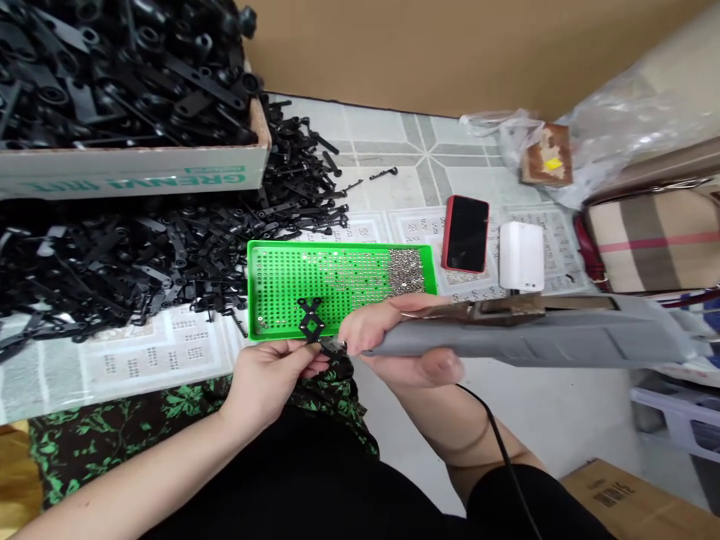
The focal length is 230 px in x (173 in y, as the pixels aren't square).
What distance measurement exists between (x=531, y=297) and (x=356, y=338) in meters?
0.111

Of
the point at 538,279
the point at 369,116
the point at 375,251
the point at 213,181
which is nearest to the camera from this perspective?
the point at 213,181

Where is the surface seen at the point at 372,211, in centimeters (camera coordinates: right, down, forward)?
(1.6, -11.7, 36.1)

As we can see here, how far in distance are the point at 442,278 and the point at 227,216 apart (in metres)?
0.324

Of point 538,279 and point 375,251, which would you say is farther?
point 538,279

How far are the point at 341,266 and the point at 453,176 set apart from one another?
30.3 cm

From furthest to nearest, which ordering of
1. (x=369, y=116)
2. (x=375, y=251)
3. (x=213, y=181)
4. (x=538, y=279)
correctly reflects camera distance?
(x=538, y=279) > (x=369, y=116) > (x=375, y=251) > (x=213, y=181)

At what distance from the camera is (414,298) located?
159 mm

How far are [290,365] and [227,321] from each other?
0.109 meters

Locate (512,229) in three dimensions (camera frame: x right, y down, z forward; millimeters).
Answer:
(245, -87, 434)

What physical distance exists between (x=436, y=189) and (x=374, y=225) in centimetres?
14.8

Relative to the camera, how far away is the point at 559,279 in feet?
1.653

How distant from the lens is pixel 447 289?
0.393 meters

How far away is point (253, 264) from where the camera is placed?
0.881 feet

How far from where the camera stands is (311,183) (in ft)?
1.005

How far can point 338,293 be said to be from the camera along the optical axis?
30.6cm

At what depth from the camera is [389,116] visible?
0.400m

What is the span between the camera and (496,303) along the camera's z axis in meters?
0.132

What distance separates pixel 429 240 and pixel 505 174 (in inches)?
9.71

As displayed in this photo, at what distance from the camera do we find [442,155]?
0.435 meters

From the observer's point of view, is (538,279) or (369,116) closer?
(369,116)

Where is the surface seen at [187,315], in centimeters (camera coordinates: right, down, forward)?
(-19.9, 7.0, 24.0)
